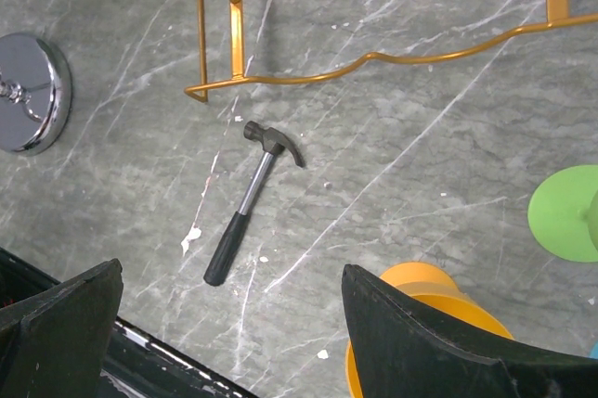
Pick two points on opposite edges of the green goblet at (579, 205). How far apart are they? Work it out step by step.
Actual size ≈ 7.4 cm
Edge pixels: (579, 165), (579, 261)
Size in pixels = 261 − 165 = 96 px
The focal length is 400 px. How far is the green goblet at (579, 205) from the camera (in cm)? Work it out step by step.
Distance from the camera = focal length × actual size ÷ size in pixels = 400 × 7.4 ÷ 96 = 30.8 cm
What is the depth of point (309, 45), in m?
0.376
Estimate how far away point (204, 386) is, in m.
0.430
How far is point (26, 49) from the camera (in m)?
0.472
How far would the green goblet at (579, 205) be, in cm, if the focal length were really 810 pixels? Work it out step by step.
Distance from the camera = focal length × actual size ÷ size in pixels = 810 × 7.4 ÷ 96 = 62.4 cm
